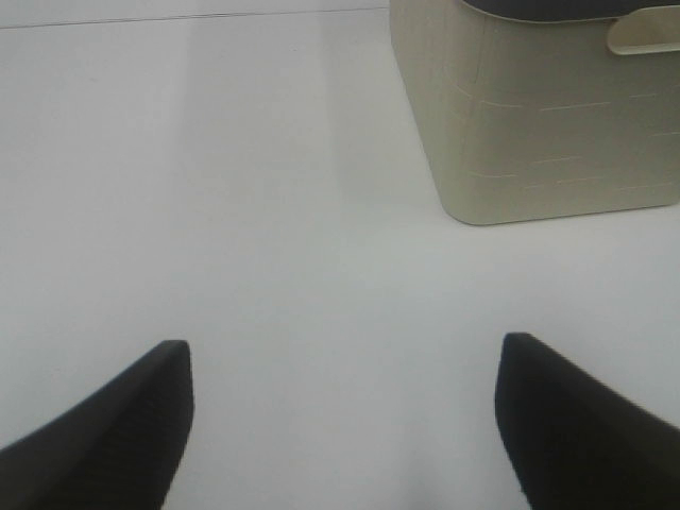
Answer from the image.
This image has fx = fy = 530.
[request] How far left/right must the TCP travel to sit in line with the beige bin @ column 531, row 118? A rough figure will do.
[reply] right by 128 mm
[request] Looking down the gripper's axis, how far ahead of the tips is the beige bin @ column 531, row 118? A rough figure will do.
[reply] 244 mm
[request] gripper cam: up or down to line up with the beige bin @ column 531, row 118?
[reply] up
